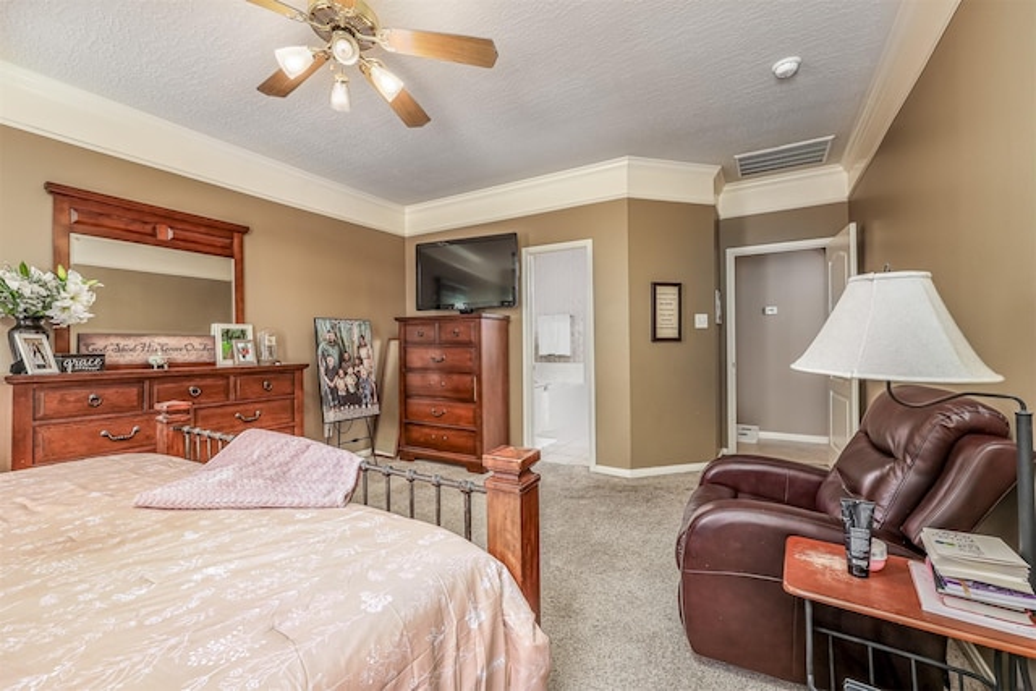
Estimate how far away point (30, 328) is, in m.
2.391
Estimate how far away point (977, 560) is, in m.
1.018
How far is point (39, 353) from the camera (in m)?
2.354
